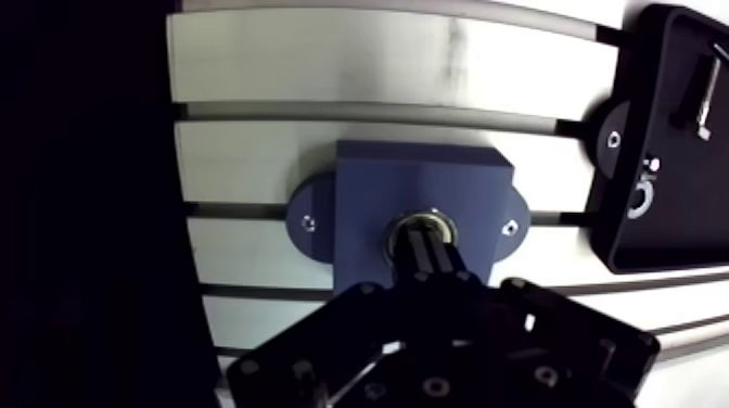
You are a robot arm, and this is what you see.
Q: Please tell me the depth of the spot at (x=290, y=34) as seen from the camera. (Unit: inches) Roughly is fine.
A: I'd estimate 6 inches.
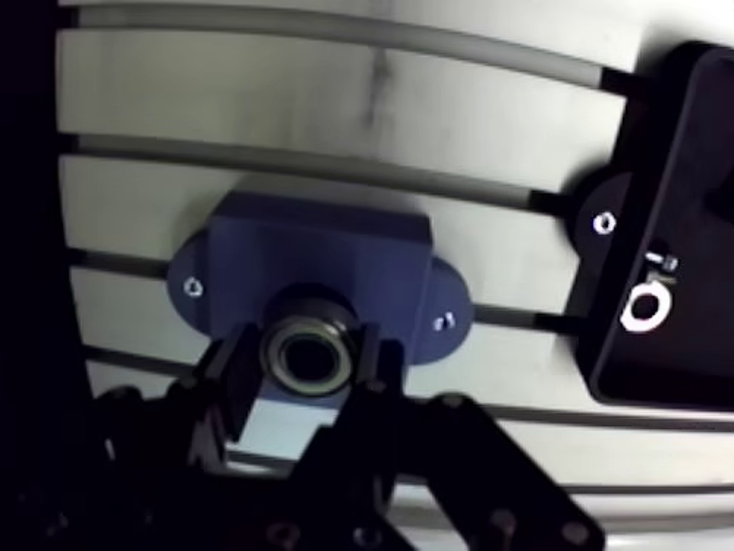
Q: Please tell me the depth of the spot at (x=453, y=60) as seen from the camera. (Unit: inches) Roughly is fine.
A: I'd estimate 7 inches.
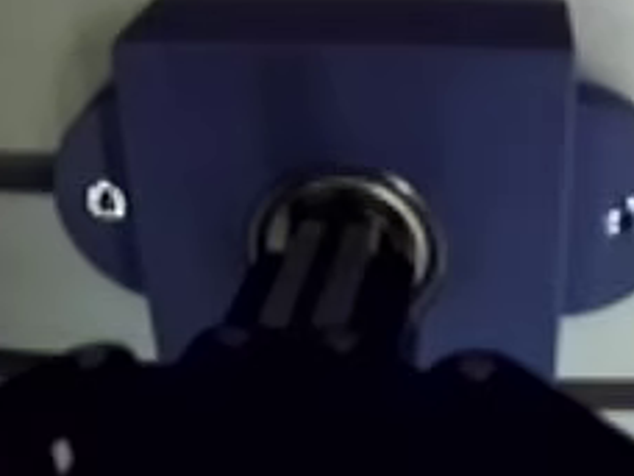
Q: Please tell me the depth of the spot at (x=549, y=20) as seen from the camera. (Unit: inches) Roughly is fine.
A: I'd estimate 7 inches.
